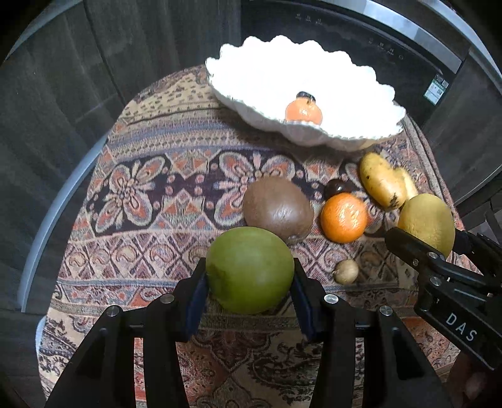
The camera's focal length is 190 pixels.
The small tan fruit near x=384, y=185 is placed, relative to the green fruit near x=250, y=265, to the right in this shot.
Seen from the camera, the offset of the white scalloped bowl near x=257, y=78 from the small tan fruit near x=384, y=185 is 13 cm to the left, 18 cm up and 9 cm forward.
Toward the green fruit near x=250, y=265, the small tan fruit near x=384, y=185 must move in the image in this vertical direction: down.
the white scalloped bowl near x=257, y=78 is the destination; in depth from the camera, the green fruit near x=250, y=265 goes farther
